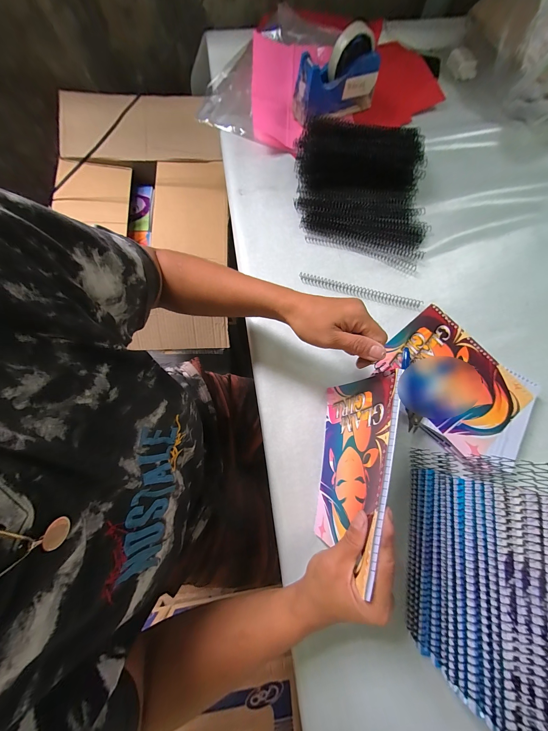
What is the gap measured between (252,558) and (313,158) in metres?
0.70

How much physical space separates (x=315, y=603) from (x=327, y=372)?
273mm

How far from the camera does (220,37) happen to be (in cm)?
62.5

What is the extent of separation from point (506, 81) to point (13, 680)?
1.05 m

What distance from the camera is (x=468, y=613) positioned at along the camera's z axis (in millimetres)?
247

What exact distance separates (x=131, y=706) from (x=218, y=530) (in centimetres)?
21.3

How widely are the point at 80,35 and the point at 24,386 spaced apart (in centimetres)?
117.4

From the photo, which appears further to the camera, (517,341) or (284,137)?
(284,137)

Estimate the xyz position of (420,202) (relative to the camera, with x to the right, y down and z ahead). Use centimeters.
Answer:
(28.8, -32.1, 49.2)

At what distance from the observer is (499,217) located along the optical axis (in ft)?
1.59

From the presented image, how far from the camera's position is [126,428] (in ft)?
0.70

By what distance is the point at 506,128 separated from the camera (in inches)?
20.94

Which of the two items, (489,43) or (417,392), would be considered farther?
(489,43)

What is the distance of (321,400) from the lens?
0.39 m

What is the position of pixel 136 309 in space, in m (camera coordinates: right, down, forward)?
(-0.152, -0.062, 0.277)

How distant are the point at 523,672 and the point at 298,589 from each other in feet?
0.60

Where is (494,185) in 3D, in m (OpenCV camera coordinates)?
(0.454, -0.371, 0.517)

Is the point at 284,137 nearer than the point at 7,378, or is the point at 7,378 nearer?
the point at 7,378

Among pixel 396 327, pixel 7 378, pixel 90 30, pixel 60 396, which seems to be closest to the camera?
pixel 7 378

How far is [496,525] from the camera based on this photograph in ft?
0.78

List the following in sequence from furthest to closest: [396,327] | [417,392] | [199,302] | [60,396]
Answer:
[396,327], [417,392], [199,302], [60,396]

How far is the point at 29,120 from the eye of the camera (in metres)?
0.80

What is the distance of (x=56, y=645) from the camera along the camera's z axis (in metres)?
0.16
